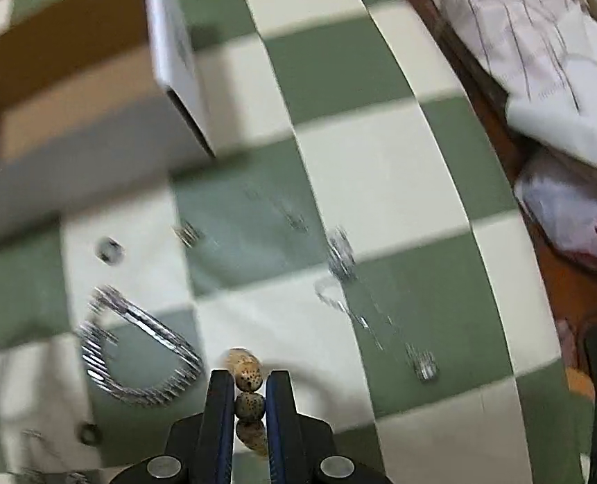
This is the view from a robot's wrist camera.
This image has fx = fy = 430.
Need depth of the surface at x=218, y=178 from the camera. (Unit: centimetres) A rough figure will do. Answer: 24 centimeters, roughly.
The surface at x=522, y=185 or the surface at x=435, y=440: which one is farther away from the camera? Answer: The surface at x=522, y=185 is farther.
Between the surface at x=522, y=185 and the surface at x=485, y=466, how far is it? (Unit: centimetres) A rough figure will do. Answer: 58 centimeters or so.
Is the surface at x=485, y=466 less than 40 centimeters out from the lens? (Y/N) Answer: Y.
